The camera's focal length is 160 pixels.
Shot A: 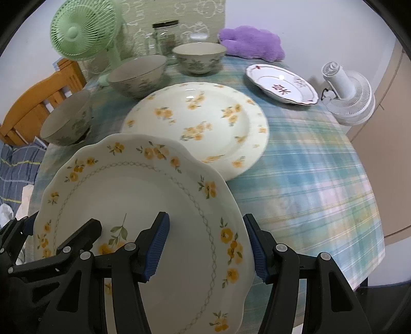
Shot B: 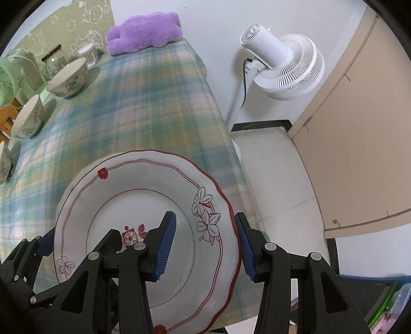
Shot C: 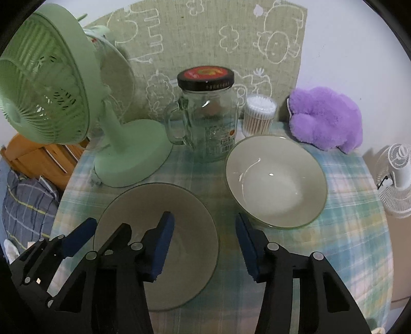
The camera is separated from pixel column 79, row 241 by 11 centimetres.
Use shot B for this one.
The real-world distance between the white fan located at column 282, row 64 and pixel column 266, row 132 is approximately 81 centimetres.
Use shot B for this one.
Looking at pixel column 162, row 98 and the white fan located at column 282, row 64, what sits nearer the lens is pixel column 162, row 98.
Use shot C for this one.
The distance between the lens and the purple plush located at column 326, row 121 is 23 centimetres.
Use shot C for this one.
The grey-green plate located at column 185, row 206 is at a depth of 15 centimetres.
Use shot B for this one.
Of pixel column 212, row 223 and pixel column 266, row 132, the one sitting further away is pixel column 266, row 132.
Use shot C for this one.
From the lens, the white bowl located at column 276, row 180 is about 21 centimetres away.
